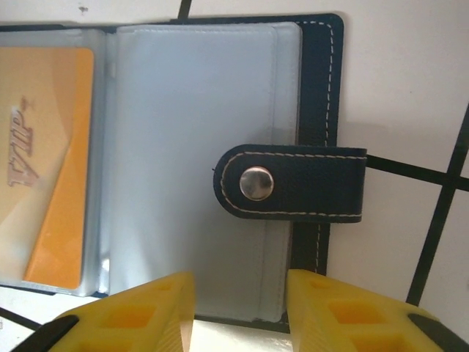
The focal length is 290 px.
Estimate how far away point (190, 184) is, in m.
0.097
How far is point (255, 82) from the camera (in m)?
0.092
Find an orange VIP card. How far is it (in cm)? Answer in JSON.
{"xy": [46, 82], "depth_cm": 10.6}
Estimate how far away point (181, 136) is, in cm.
9.7
